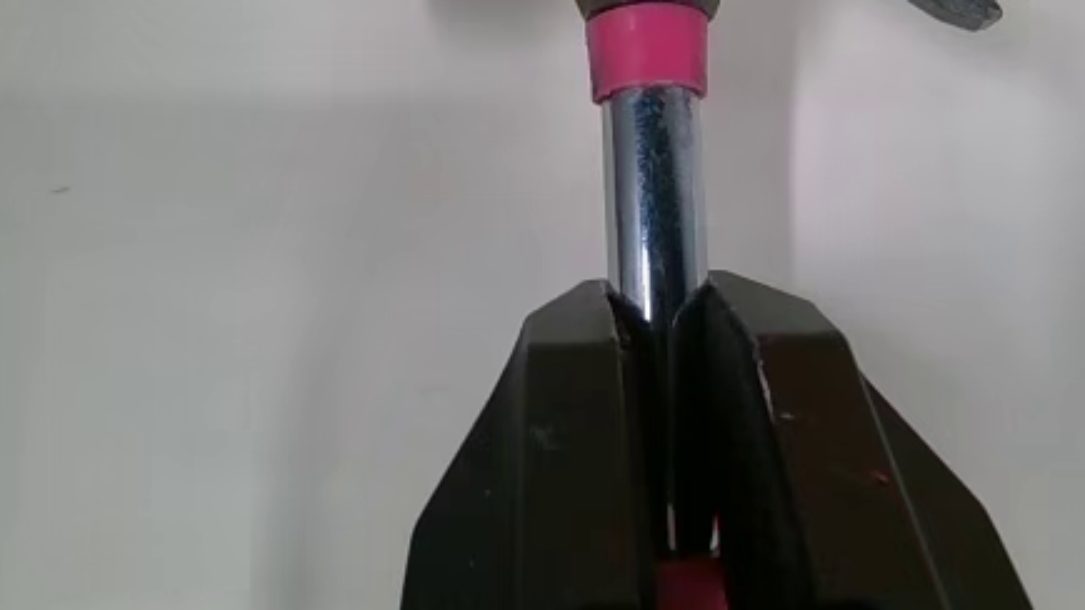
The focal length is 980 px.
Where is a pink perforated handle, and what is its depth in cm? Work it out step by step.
Pixel: (646, 43)
Edge pixels: (591, 54), (706, 46)
Span in the image = sqrt((706 - 591)^2 + (54 - 46)^2) = 115 px
Real span ≈ 1.2 cm
Distance from the camera = focal length * real span / span in the image = 980 * 1.2 / 115 = 10.2 cm
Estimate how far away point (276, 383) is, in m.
0.12
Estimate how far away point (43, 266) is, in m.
0.12
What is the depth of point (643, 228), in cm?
9.9
